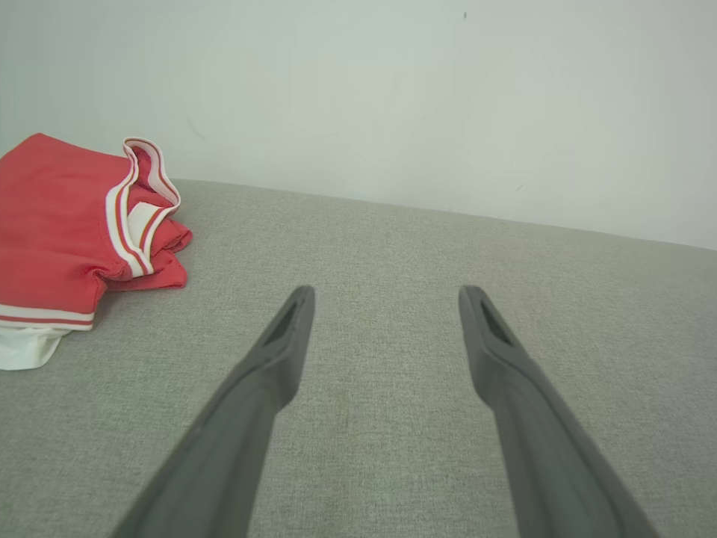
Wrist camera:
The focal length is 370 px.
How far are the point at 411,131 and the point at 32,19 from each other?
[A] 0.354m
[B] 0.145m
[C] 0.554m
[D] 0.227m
[C]

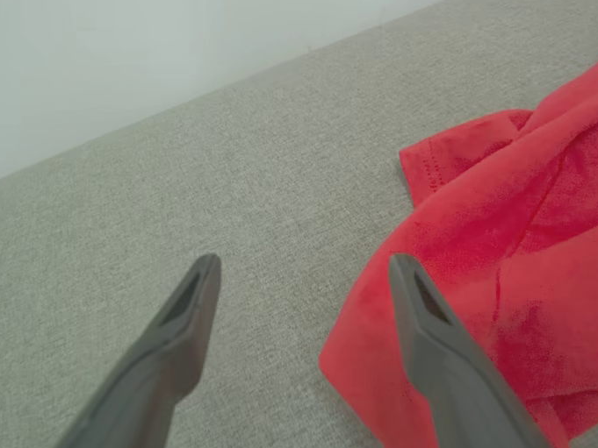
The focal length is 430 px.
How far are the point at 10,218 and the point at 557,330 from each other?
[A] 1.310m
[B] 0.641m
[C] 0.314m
[C]

